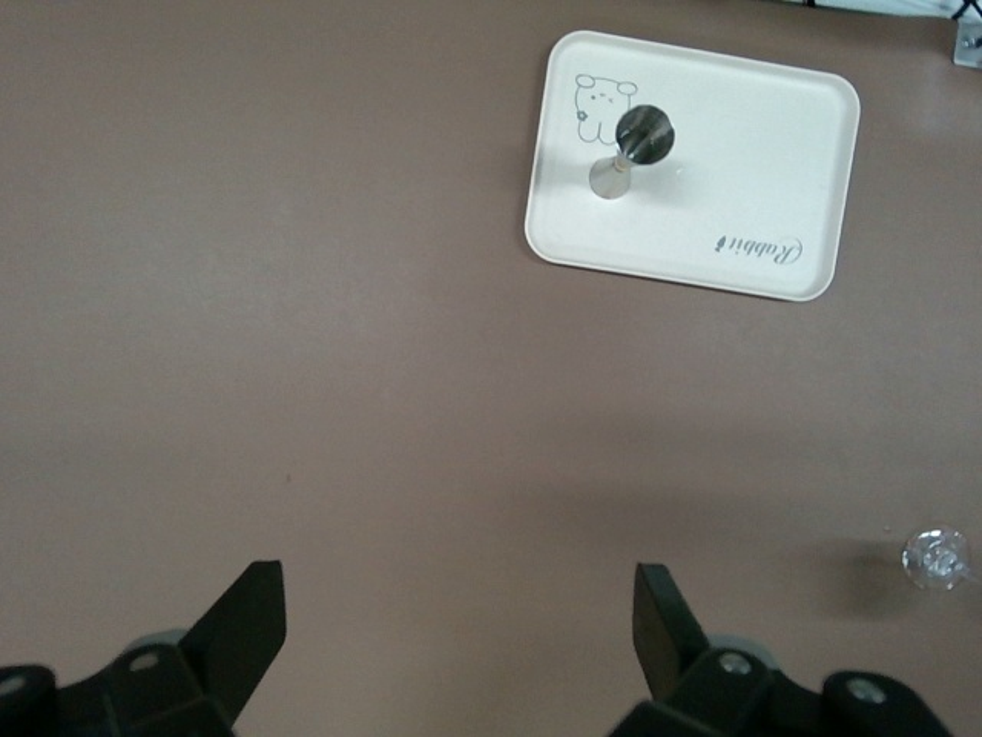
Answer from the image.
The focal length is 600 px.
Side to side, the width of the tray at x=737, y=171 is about 31.2 centimetres.
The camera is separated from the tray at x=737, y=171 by 57.9 centimetres.
